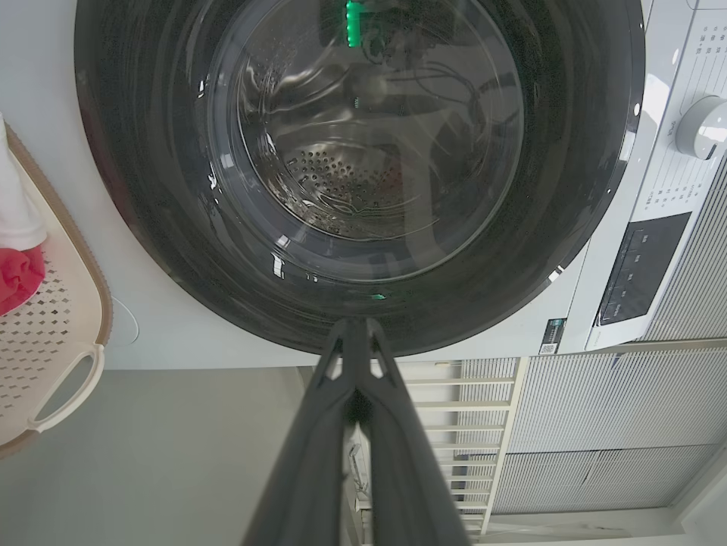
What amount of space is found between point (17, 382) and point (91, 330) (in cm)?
9.5

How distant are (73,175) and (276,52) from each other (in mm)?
266

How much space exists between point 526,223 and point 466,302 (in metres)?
0.12

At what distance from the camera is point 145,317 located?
48.2 centimetres

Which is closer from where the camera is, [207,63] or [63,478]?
[207,63]

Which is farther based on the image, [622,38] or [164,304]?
[164,304]

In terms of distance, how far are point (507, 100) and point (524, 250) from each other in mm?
155

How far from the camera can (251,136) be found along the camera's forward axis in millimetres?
395

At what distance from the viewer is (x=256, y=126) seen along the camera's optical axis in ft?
1.28

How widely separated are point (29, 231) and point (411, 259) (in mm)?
418

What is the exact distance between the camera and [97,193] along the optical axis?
415mm

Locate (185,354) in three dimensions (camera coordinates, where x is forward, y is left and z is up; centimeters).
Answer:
(50.3, 24.5, -11.3)

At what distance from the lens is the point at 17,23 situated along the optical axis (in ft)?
1.16

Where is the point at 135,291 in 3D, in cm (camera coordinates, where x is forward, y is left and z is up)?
(46.6, 29.0, -2.4)

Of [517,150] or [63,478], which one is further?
[63,478]

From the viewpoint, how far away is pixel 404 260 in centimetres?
46.8

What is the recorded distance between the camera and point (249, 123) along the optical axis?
388 mm

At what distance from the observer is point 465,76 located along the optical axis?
1.176 ft

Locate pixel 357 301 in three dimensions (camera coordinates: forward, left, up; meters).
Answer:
(0.483, 0.006, -0.038)

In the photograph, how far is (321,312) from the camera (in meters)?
0.48
